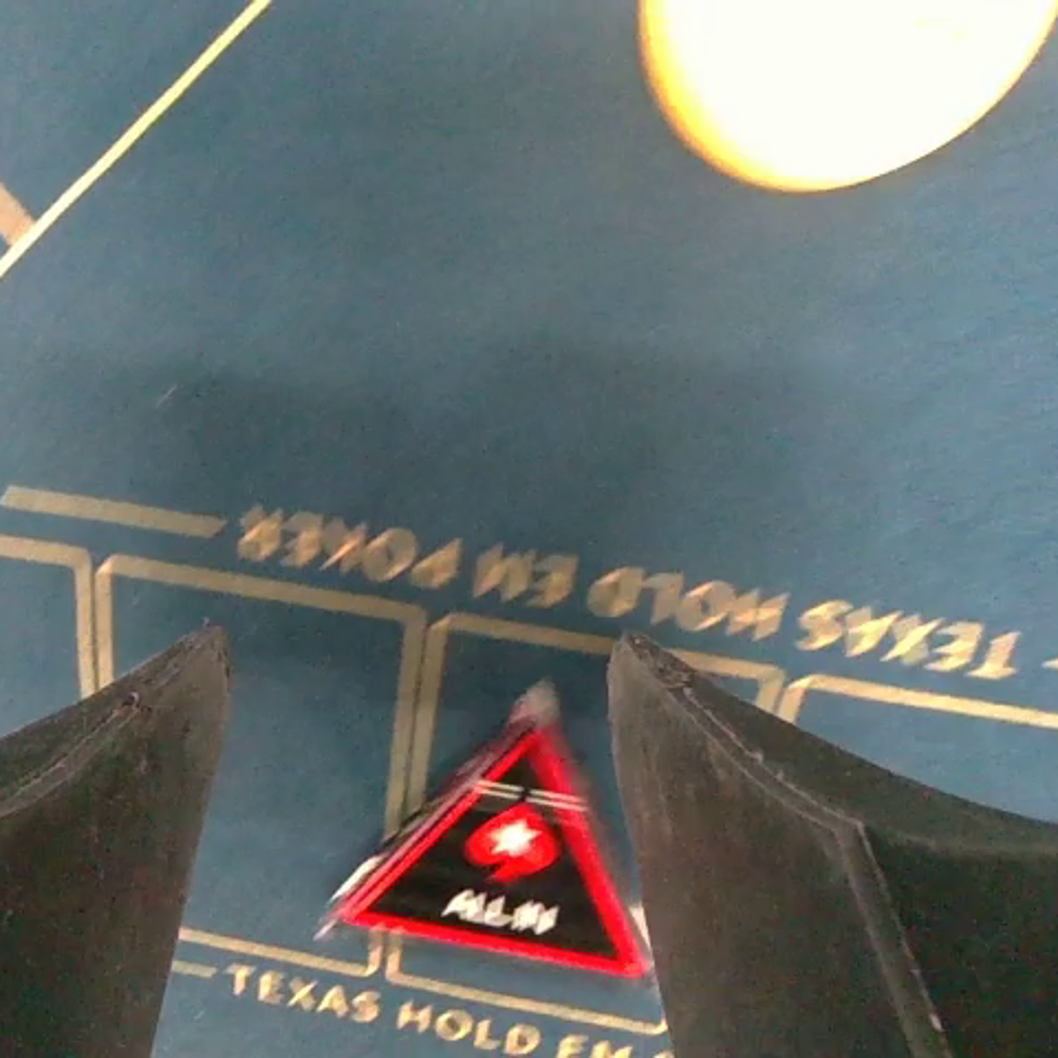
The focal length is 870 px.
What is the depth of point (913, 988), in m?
0.059
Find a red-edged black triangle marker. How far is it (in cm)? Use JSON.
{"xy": [492, 871], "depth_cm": 16.4}
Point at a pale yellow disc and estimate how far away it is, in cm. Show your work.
Location: (840, 78)
Opposite edges: (655, 95), (1003, 95)
Size in pixels = 1003 - 655 = 348 px
Actual size ≈ 4.4 cm
Distance = focal length · actual size / size in pixels = 870 · 4.4 / 348 = 11.0 cm
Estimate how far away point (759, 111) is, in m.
0.115
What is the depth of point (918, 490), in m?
0.135
